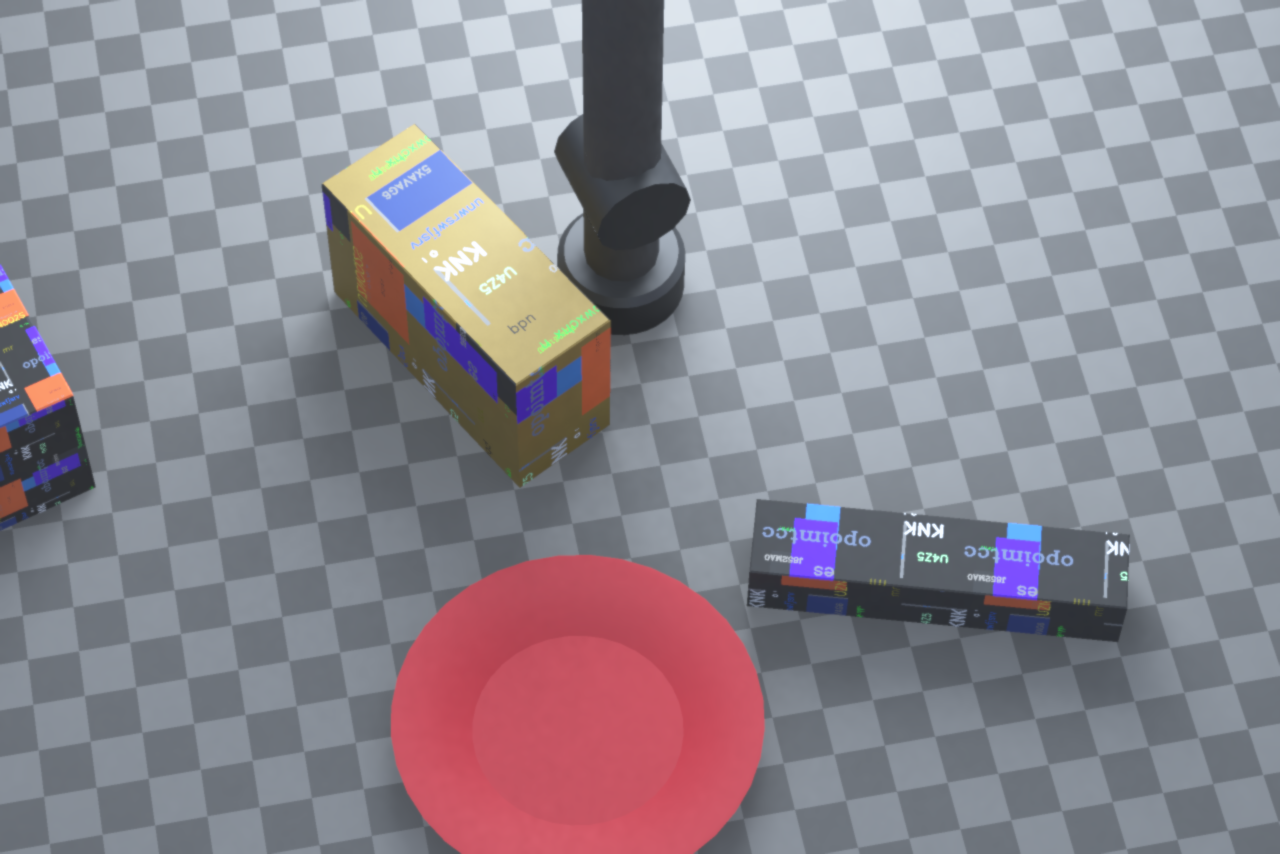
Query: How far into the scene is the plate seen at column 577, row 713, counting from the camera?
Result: 5.8 feet
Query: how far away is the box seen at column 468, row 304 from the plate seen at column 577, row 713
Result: 0.7 feet
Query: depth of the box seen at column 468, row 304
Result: 5.8 feet
